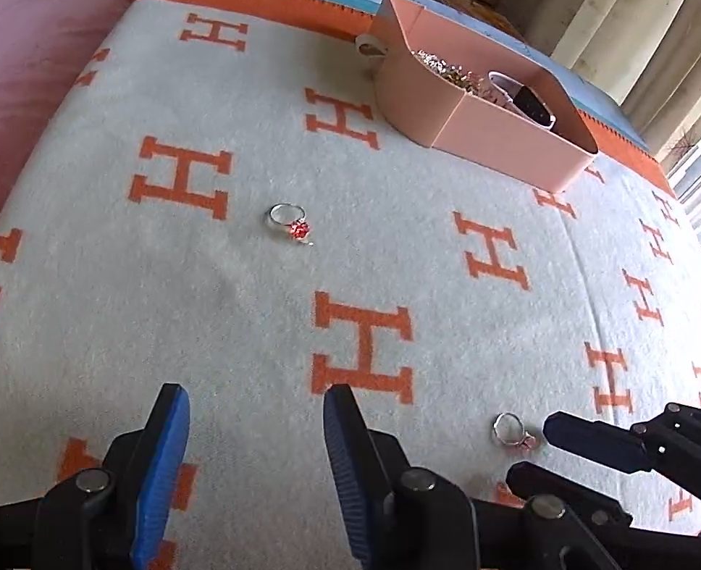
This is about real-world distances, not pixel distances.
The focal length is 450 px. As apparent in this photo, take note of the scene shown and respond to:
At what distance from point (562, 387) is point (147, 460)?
217 millimetres

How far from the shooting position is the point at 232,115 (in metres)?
0.231

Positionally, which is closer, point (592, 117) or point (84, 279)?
point (84, 279)

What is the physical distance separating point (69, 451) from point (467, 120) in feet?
0.905

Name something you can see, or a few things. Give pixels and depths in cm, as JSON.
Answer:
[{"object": "blanket", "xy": [415, 269], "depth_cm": 22.3}]

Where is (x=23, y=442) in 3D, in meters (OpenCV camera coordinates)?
(-0.109, 0.057, 0.116)

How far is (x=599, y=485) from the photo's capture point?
0.671ft

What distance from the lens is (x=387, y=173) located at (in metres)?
0.253

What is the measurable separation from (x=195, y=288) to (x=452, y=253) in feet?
0.451

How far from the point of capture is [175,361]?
0.507 feet

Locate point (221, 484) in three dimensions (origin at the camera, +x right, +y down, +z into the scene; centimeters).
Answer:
(-4.2, 7.0, 14.0)

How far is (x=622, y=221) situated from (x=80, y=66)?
1.900 ft

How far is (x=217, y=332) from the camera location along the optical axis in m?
0.167

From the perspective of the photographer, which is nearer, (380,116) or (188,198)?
(188,198)

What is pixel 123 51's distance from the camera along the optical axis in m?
0.230

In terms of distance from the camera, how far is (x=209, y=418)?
0.490 ft

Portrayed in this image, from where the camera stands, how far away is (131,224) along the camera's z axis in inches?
6.85

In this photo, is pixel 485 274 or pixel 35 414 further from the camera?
pixel 485 274
